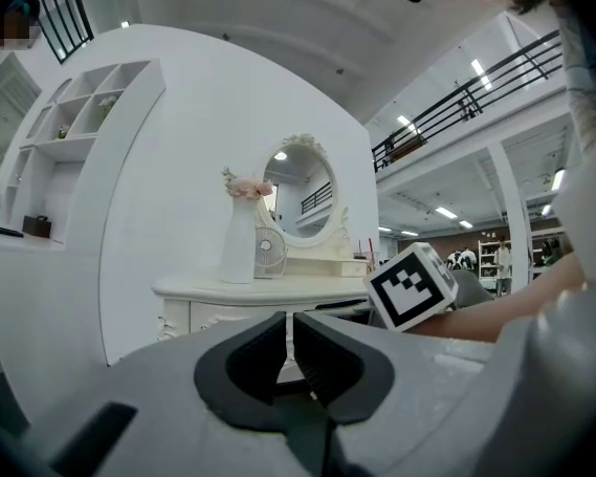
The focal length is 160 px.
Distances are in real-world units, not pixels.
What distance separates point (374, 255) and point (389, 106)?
17.601 ft

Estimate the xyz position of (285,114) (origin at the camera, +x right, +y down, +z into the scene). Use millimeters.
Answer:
(-79, -842, 909)

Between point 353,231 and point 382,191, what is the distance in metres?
3.260

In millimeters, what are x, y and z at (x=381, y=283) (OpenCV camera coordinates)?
(83, 44, 144)

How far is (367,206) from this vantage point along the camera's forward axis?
42.69 inches

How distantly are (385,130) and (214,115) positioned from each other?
18.423 ft

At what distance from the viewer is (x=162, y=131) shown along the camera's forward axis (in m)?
0.622

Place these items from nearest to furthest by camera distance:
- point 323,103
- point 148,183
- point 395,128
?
point 148,183
point 323,103
point 395,128

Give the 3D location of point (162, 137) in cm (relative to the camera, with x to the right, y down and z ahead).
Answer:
(-75.5, -56.8, 62.4)

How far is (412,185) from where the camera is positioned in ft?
10.206

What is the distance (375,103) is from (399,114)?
3.015 ft

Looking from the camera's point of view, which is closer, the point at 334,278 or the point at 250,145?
the point at 334,278

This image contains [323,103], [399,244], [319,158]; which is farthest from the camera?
[399,244]

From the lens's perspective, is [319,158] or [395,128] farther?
[395,128]

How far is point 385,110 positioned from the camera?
3.698m

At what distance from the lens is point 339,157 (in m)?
1.035

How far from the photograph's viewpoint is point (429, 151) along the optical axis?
2.307m

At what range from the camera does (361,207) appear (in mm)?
1057

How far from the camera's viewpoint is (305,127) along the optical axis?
0.955m

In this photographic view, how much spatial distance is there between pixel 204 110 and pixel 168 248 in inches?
33.37

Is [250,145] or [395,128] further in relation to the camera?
[395,128]

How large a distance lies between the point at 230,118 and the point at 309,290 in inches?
40.63

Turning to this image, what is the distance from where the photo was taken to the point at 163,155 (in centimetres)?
62.8
